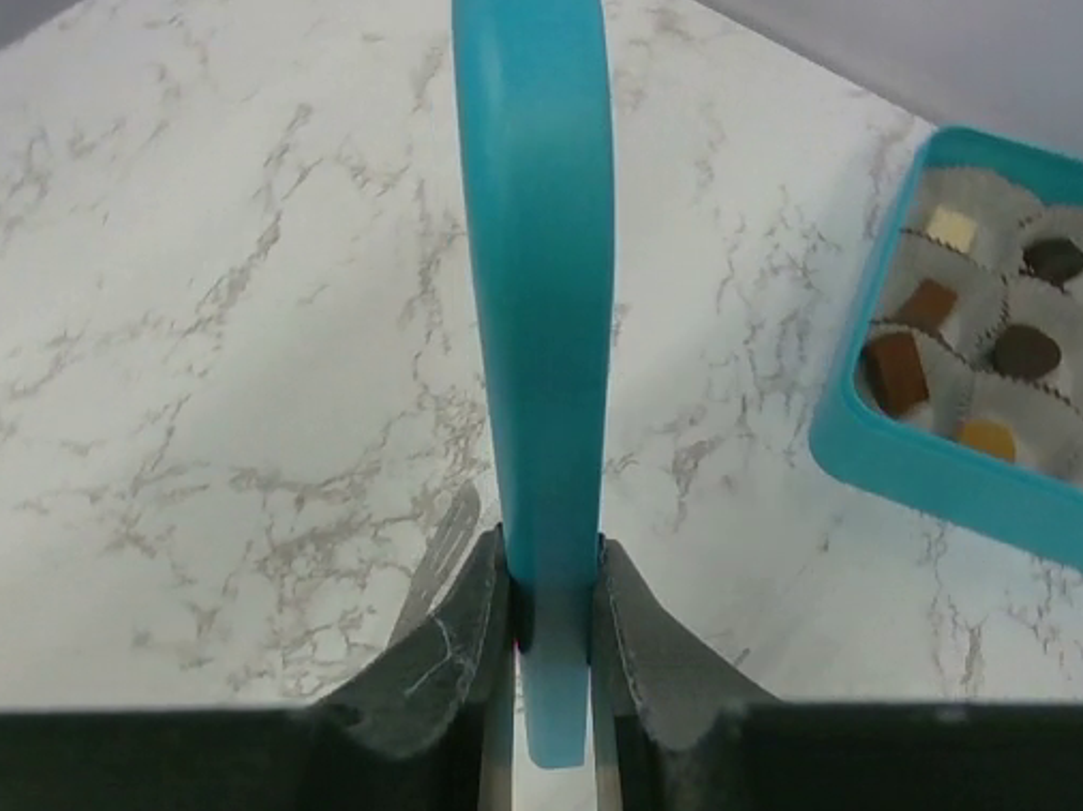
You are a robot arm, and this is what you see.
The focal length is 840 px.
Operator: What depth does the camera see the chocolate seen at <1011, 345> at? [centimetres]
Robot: 40.5 cm
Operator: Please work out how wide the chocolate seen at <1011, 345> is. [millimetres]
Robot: 28 mm
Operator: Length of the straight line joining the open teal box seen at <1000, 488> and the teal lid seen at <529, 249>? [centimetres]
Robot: 33.1 cm
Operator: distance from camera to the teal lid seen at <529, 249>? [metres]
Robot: 0.072 m
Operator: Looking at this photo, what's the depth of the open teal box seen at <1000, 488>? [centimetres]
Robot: 34.6 cm
